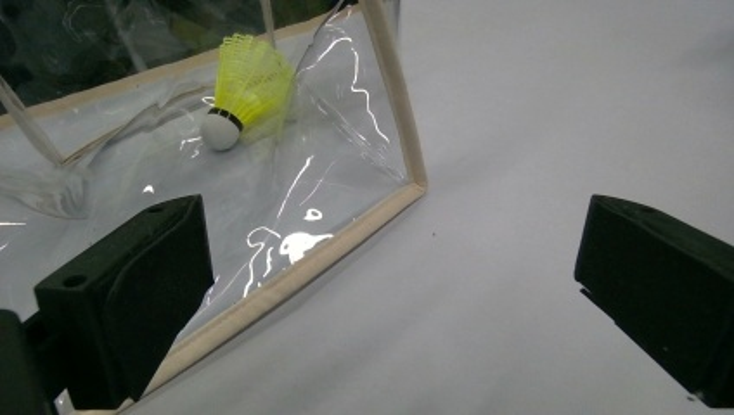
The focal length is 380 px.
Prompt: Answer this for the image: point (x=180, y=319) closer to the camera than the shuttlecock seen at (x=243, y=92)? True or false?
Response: true

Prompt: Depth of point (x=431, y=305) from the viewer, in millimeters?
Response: 169 mm

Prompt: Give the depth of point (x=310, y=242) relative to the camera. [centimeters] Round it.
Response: 20 cm

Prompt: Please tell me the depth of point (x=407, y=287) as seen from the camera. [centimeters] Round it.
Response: 18 cm

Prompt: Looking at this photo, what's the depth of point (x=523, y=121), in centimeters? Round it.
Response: 27 cm

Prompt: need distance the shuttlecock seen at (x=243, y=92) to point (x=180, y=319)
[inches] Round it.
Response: 9 in

